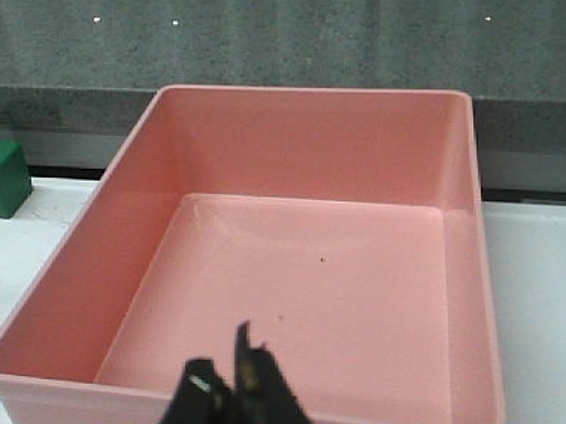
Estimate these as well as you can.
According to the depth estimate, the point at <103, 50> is 67.6 cm from the camera.
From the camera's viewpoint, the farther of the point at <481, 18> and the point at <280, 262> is the point at <481, 18>.
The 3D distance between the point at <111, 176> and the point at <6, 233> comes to 17.6 cm.
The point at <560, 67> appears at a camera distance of 60.5 cm.
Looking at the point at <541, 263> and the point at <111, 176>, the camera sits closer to the point at <111, 176>.
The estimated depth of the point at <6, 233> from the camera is 60.0 cm.
